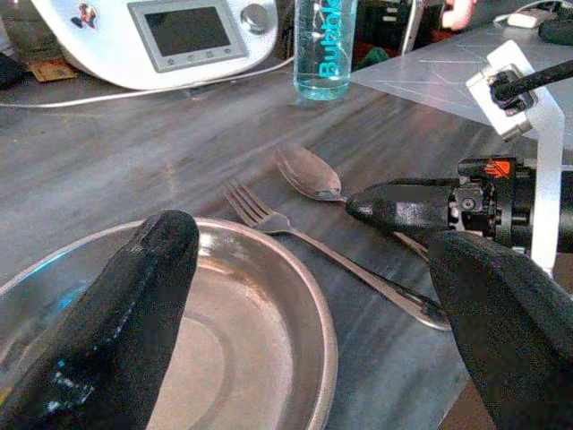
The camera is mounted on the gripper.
The image puts point (64, 69) at a depth of 472 millimeters.
The estimated depth of point (47, 77) from the camera is 455 millimeters.
Of point (471, 133) and point (505, 252), the one in front from the camera's view is point (505, 252).
Comparing how far point (215, 74) and point (405, 279) are from the camera, the farther is point (215, 74).
In this image, the depth of point (312, 236) is roughly 240 millimeters.
The estimated distance from point (405, 279) to point (471, 133) is 234 millimeters.
